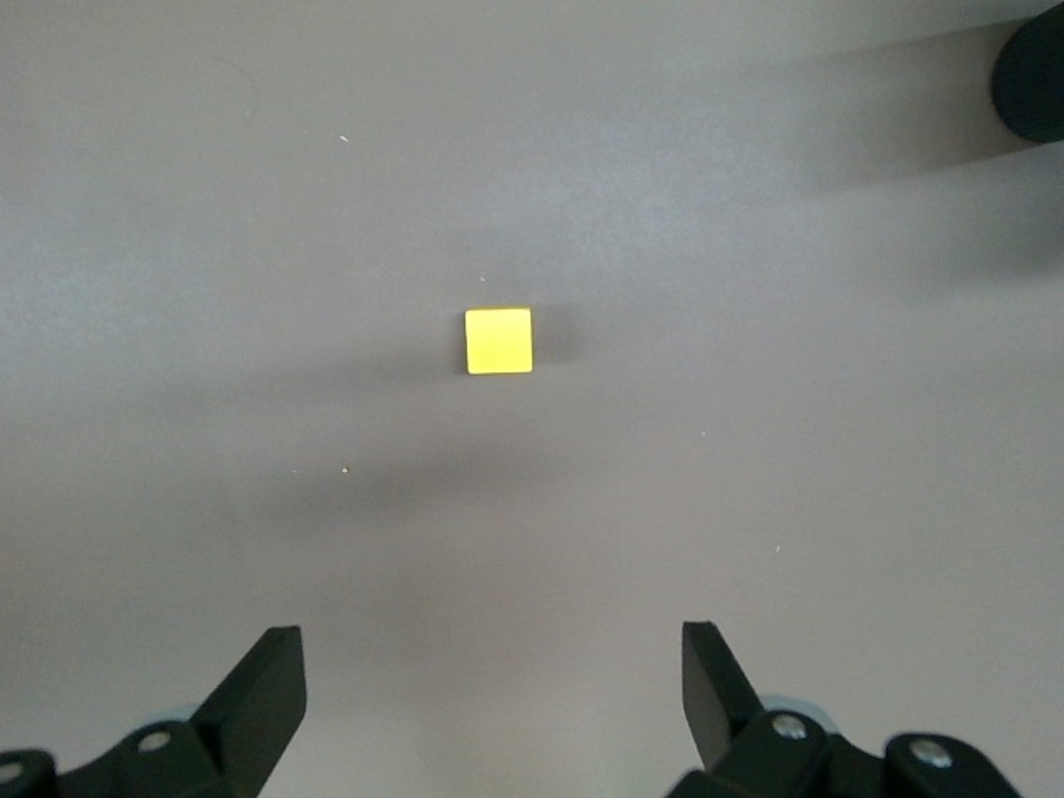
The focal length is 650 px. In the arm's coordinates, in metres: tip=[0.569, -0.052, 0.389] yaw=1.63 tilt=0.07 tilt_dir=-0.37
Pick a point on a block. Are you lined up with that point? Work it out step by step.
Block: at (496, 331)
Where the gripper would land: (532, 388)
Gap right in the picture ≈ -0.026 m
Gap up in the picture ≈ 0.052 m
Picture right, in the arm's axes = (cos(yaw), sin(yaw)) = (cos(1.63), sin(1.63)) = (-0.059, 0.998)
Picture up, in the arm's axes = (-sin(yaw), cos(yaw)) = (-0.998, -0.059)
Move = gap right × picture right + gap up × picture up = -0.026 × (-0.059, 0.998) + 0.052 × (-0.998, -0.059) = (-0.050, -0.029) m
Goal = tip + move = (0.569, -0.052) + (-0.050, -0.029) = (0.519, -0.081) m
Distance to move = √((-0.050)² + (-0.029)²) = 0.058 m
Lined up (within 0.02 m)? 0.058 ≥ 0.02, so no
